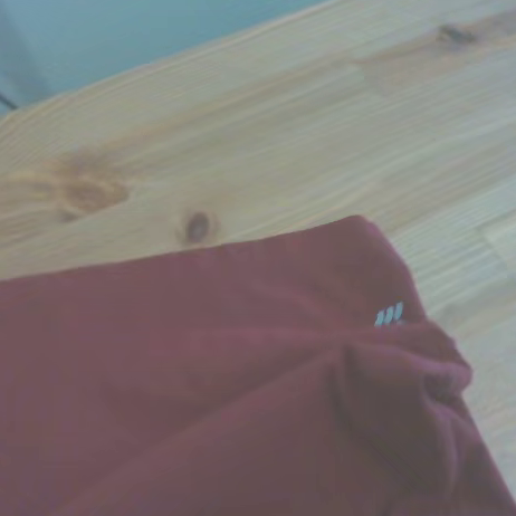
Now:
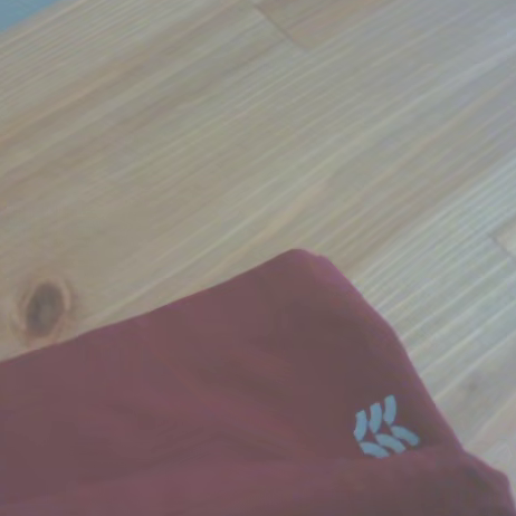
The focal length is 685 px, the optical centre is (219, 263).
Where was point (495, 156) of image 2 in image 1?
[489, 182]
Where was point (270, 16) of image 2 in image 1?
[362, 70]
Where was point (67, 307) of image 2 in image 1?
[212, 228]
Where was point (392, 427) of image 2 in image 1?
[398, 321]
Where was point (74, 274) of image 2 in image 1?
[218, 209]
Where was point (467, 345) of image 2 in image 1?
[450, 287]
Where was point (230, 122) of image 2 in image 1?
[326, 134]
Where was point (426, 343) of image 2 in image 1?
[426, 282]
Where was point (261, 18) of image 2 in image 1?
[356, 70]
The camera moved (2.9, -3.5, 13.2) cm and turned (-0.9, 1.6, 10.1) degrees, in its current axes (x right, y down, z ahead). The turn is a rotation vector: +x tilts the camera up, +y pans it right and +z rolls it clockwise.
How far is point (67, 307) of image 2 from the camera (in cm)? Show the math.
In image 1: (212, 228)
Lens distortion: small
Without the rotation = (212, 228) rotated by (0.9, -1.6, -10.1) degrees = (186, 221)
Shift in x = 186 − 67 = 119 px
Pixels from centre = 186 − 219 = -33 px
Depth = (focal length × move right − pixels from centre × move ahead) ÷ shift = (685 × 2.9 − (-33) × 13.2) ÷ 119 = (1986.5 − (-435.6)) ÷ 119 = 2422.1 ÷ 119 = 20.4 cm
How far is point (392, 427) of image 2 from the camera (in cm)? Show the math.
In image 1: (398, 321)
Lens distortion: small
Without the rotation = (398, 321) rotated by (0.9, -1.6, -10.1) degrees = (384, 280)
Shift in y = 280 − 427 = -147 px
Pixels from centre = 280 − 263 = 17 px
Depth = (focal length × move down − pixels from centre × move ahead) ÷ shift = (685 × (-3.5) − 17 × 13.2) ÷ (-147) = (-2397.5 − 224.4) ÷ (-147) = -2621.9 ÷ (-147) = 17.8 cm
